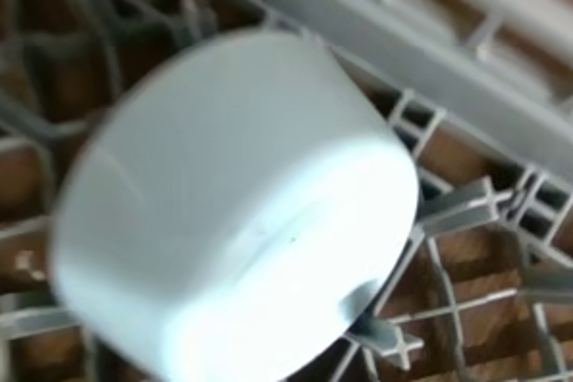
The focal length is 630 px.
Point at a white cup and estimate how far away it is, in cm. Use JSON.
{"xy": [238, 209], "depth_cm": 15.6}
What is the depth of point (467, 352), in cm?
27.9
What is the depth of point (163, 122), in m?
0.16
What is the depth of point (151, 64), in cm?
27.4
